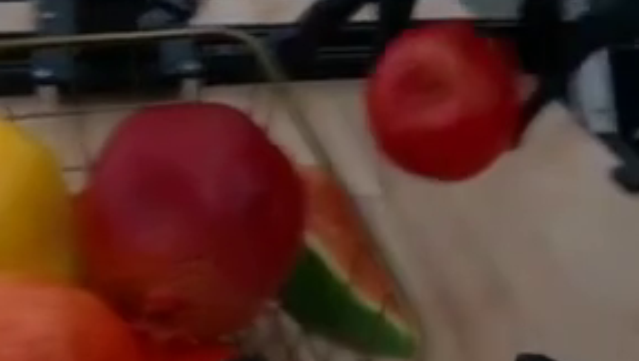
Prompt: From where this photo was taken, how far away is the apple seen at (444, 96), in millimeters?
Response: 359

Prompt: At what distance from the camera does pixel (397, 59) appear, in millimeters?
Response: 368

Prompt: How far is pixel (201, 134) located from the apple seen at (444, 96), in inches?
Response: 6.2

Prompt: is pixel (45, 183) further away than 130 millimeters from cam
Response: Yep.

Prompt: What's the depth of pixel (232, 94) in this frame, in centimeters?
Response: 58.9

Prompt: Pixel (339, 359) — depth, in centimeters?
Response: 36.2

